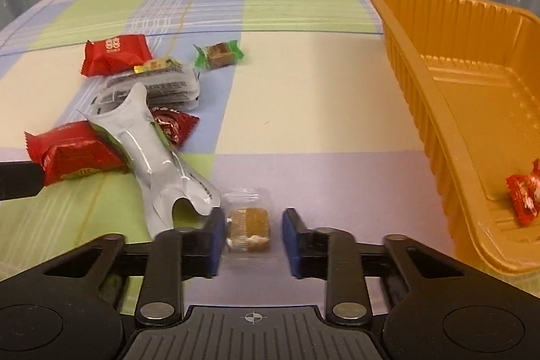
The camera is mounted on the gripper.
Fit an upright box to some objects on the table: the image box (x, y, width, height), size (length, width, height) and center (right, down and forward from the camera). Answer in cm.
- clear plastic snack packet: [222, 189, 49, 69]; [4.3, 2.4, 2.0]; [-1.1, 2.0, 17.2] cm

